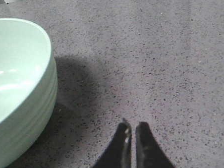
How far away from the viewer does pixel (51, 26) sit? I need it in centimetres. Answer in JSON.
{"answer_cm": 46.1}
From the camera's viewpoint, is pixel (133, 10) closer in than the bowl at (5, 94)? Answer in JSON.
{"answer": false}
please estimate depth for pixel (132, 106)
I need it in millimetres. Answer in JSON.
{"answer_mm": 291}
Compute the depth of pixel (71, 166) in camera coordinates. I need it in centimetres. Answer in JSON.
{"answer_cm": 25.5}
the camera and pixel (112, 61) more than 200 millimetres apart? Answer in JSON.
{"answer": true}
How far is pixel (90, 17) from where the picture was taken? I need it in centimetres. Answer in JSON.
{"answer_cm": 45.9}
